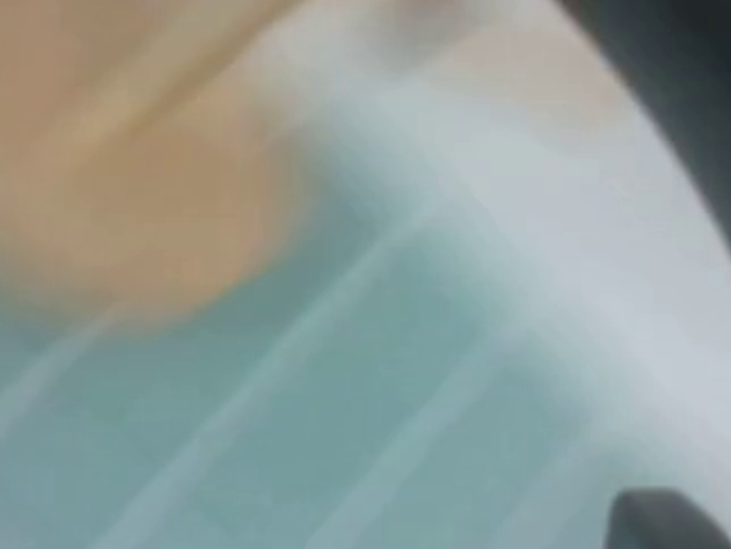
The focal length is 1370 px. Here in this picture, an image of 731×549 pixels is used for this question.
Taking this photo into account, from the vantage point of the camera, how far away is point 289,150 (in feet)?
1.315

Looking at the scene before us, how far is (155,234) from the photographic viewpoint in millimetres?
381

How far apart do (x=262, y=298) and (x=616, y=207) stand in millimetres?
120

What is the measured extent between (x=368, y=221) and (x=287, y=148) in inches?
1.27

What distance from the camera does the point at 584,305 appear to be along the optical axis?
426mm

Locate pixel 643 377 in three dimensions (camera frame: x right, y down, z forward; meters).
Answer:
(0.084, 0.032, 0.428)

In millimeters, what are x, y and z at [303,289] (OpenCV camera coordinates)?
(-18, 4, 394)

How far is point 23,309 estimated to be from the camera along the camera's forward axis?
0.363 metres

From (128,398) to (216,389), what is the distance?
0.025 metres

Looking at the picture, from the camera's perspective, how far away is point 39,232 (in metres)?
0.368

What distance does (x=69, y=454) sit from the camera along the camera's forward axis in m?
0.359

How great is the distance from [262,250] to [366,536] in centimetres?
8.6

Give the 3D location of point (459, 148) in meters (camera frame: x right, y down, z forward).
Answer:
(0.028, -0.038, 0.421)

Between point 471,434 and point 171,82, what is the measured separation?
134 mm

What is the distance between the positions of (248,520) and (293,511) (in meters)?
0.013

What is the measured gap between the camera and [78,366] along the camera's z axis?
0.365 metres

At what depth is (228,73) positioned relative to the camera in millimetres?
398

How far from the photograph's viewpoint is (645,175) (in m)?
0.443
